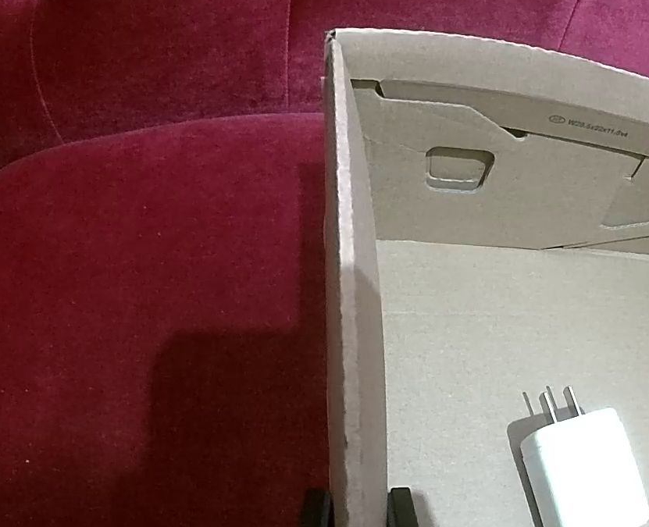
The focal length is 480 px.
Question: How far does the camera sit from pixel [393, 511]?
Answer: Somewhere near 9.3 cm.

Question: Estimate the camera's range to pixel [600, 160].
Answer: I'd estimate 19.4 cm.

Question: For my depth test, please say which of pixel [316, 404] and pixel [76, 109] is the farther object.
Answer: I think pixel [76, 109].

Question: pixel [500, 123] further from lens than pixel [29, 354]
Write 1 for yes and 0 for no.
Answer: 0

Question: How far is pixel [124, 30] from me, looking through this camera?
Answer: Estimated at 29.5 cm.

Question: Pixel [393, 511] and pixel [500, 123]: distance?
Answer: It comes to 15.8 cm.

